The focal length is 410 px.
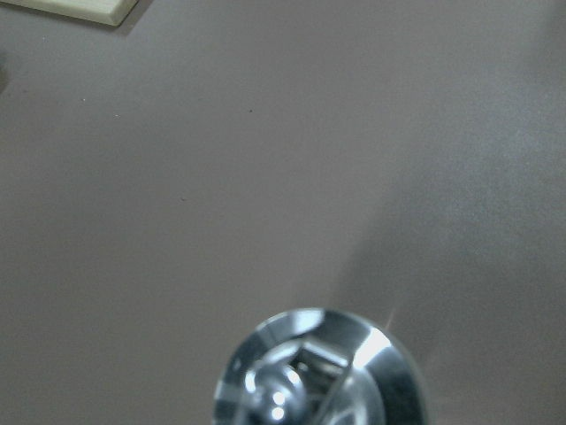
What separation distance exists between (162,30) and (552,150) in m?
0.371

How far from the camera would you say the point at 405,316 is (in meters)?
0.255

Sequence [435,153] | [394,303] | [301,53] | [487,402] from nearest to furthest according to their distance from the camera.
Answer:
[487,402]
[394,303]
[435,153]
[301,53]

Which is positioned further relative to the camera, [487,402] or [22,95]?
[22,95]

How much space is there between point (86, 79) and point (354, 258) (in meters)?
0.335

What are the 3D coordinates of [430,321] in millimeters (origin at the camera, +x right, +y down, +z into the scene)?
(89, 68, 250)

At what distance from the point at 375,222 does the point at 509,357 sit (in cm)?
11.2

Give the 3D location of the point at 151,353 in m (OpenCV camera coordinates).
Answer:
(-0.092, 0.099, 0.285)

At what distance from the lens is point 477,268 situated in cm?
25.6

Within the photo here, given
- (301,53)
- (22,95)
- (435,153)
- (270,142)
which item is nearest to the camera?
(435,153)

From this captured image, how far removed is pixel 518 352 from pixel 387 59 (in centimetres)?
23.6

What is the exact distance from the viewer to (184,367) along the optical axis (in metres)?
0.276

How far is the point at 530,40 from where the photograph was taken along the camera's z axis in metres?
0.312

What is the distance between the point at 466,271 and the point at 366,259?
62 millimetres

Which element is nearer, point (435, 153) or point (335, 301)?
point (335, 301)

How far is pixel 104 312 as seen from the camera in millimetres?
308

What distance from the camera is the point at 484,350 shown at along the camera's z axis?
0.237 meters

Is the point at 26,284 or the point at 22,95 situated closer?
the point at 26,284

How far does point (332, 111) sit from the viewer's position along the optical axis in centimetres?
33.1

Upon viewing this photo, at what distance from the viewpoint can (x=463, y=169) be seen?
0.284 metres

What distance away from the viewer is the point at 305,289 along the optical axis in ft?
0.910

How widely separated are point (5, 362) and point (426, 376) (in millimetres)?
306

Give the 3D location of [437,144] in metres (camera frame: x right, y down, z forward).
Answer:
(0.111, -0.048, 0.296)
